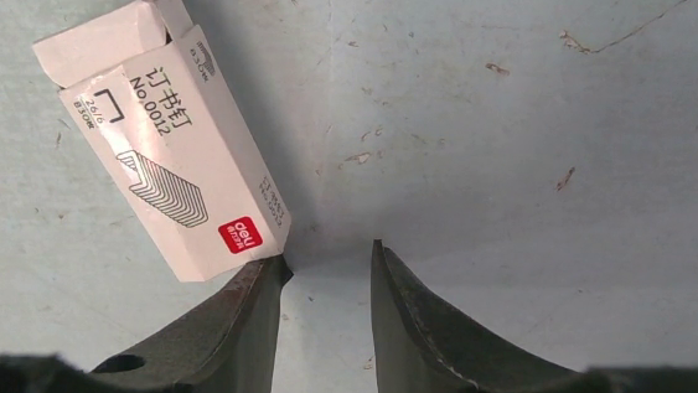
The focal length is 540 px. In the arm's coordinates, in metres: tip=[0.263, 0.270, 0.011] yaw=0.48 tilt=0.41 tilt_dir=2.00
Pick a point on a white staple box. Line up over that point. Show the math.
White staple box: at (160, 133)
Going straight down, the gripper lands at: (323, 251)
Offset right in the picture ~ -0.034 m
Offset up in the picture ~ 0.043 m
Picture right, in the arm's axes = (cos(yaw), sin(yaw)) = (cos(0.48), sin(0.48)) = (0.887, 0.462)
Picture up, in the arm's axes = (-sin(yaw), cos(yaw)) = (-0.462, 0.887)
Move = offset right * picture right + offset up * picture up = -0.034 * (0.887, 0.462) + 0.043 * (-0.462, 0.887) = (-0.050, 0.022) m
New position = tip + move = (0.263, 0.270) + (-0.050, 0.022) = (0.213, 0.292) m
Length of the move = sqrt((-0.050)**2 + 0.022**2) = 0.055 m
Lined up before the move (within 0.02 m)? 0.055 >= 0.02, so no
